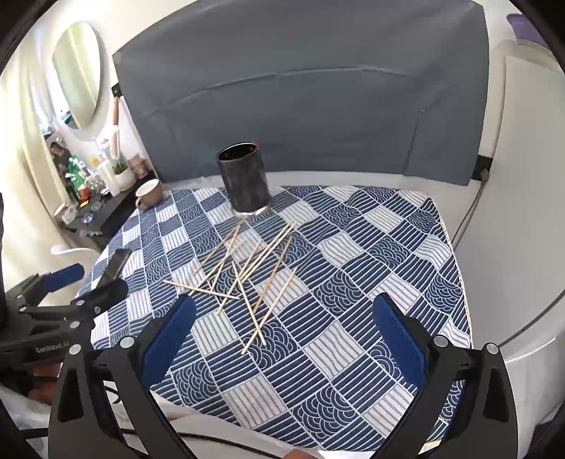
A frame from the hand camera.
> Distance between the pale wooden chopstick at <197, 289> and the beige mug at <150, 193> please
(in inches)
17.6 inches.
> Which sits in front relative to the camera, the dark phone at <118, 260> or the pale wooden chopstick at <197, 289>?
The pale wooden chopstick.
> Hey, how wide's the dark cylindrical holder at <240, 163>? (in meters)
0.099 meters.
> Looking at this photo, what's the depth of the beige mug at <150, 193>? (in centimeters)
64.0 centimeters.
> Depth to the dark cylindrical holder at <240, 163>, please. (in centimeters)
44.7 centimeters.
